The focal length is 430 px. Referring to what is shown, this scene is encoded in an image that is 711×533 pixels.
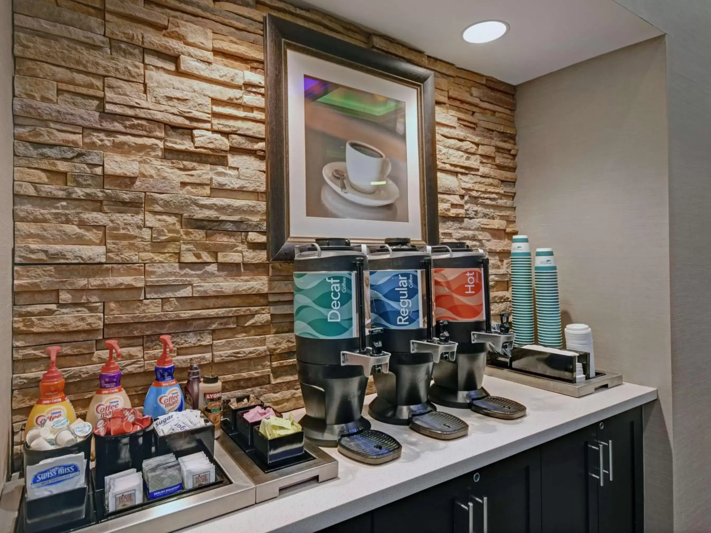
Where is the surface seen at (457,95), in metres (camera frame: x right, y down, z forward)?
(0.48, -0.80, 2.03)

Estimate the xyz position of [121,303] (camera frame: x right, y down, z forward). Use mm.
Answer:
(-644, 101, 1162)

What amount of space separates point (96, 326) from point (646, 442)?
2.04 meters

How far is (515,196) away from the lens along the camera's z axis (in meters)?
2.29

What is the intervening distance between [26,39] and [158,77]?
0.31m

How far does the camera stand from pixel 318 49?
4.99 ft

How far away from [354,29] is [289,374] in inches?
52.0

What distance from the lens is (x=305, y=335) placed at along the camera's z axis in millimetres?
1195

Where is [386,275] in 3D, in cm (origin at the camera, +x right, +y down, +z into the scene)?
(10, 3, 133)

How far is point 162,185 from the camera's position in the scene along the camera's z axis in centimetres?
123

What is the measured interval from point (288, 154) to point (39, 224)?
0.75 metres

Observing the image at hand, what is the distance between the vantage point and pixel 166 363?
3.57 feet

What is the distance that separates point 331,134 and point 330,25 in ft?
1.33

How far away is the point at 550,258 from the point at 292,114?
128 cm

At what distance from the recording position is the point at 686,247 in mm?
1801

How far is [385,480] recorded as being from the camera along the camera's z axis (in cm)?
97

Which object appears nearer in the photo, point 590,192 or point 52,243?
point 52,243

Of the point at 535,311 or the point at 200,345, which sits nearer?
the point at 200,345

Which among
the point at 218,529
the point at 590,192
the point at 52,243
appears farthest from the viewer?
the point at 590,192

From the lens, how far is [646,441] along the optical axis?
1.76 metres

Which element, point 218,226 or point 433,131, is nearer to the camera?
point 218,226

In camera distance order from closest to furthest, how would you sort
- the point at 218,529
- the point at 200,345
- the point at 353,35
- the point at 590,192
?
the point at 218,529, the point at 200,345, the point at 353,35, the point at 590,192

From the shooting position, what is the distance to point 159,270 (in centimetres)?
122
